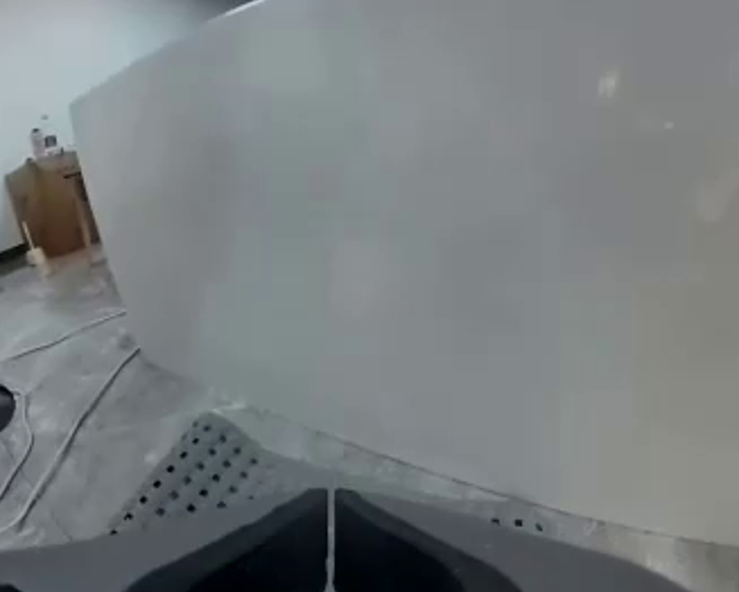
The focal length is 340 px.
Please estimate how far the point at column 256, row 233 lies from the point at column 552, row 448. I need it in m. 0.431 m
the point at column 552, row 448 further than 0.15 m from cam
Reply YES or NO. YES
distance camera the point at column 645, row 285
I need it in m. 0.253 m
